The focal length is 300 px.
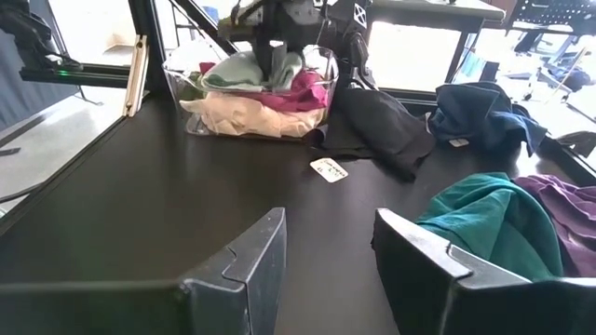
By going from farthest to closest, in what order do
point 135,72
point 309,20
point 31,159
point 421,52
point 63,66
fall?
point 421,52, point 31,159, point 63,66, point 135,72, point 309,20

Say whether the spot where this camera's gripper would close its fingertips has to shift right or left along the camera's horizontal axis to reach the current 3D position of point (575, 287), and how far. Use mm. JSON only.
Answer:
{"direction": "right", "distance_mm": 22}

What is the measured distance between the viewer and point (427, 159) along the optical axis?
0.480m

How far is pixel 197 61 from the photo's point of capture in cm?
52.0

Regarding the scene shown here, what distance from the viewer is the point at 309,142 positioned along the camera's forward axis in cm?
48.1

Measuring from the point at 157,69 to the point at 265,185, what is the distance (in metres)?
0.352

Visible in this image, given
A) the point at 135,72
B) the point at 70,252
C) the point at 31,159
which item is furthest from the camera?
the point at 31,159

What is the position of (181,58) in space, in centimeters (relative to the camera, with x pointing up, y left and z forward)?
(18.8, 20.7, 51.5)

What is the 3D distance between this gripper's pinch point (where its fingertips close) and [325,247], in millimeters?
229

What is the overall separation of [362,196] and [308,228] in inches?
3.66

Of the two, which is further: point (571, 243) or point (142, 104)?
point (142, 104)

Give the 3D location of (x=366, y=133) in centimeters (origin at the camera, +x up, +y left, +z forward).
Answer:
(5.6, -10.3, 48.8)

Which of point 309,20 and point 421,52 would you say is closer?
point 309,20

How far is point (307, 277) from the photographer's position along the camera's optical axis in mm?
296

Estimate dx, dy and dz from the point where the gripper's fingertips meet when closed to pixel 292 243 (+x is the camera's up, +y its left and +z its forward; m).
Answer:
(-0.063, 0.021, 0.219)

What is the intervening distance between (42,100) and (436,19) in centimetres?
261.5

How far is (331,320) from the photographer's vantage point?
0.263 metres

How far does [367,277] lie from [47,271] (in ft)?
1.002

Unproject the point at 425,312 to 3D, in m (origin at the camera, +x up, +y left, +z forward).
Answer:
(-0.033, -0.028, 0.070)

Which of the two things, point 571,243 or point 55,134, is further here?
point 55,134

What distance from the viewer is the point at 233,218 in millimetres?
351

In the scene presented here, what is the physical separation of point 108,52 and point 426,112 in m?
3.745

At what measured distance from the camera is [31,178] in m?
1.663

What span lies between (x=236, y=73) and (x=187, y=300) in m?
0.431

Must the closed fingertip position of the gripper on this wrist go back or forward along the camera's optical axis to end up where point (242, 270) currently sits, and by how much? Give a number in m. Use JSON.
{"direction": "back", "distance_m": 0.047}

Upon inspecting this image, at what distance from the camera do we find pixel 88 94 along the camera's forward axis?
254.3 centimetres

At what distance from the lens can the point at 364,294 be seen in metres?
0.285
